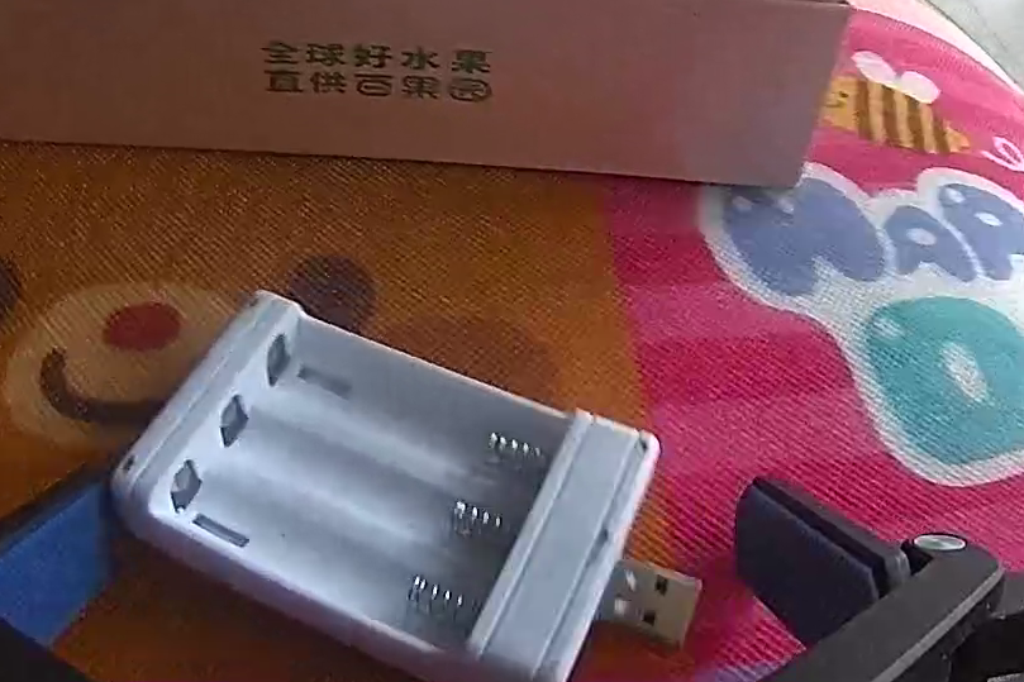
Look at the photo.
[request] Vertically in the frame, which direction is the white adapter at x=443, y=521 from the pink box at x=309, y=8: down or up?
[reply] Down.
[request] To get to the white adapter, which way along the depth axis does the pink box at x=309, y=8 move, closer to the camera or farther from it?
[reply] Closer.
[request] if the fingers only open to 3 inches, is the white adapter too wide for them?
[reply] No.
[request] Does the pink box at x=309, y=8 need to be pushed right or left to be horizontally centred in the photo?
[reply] Right.
